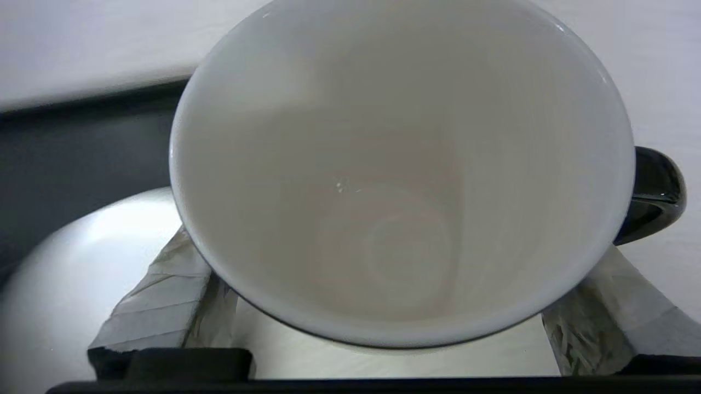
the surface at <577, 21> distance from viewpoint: 24.4 cm
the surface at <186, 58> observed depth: 25.7 cm
